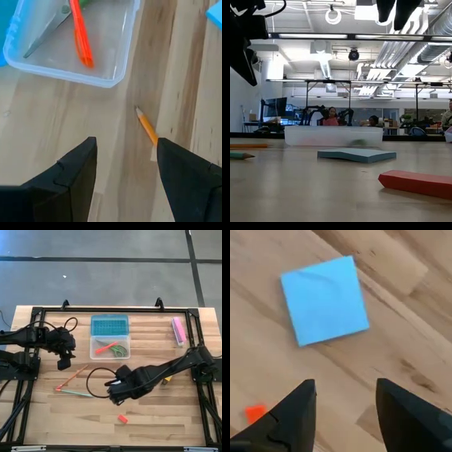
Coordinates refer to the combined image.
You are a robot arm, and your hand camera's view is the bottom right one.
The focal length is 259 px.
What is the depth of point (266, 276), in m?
0.268
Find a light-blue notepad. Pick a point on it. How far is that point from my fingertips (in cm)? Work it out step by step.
Where the fingertips would meet: at (348, 389), depth ≈ 10.9 cm
Light-blue notepad: at (325, 300), depth ≈ 26.6 cm
Ahead = object depth - fingertip depth = 26.6 - 10.9 = 15.7 cm
Right of the fingertips ≈ -0.8 cm
Down from the fingertips ≈ -6.5 cm
Total distance = √(ahead² + right² + down²) = √(15.7² + (-0.8)² + (-6.5)²) = 17.0 cm
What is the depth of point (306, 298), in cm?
26.7
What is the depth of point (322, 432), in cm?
28.4
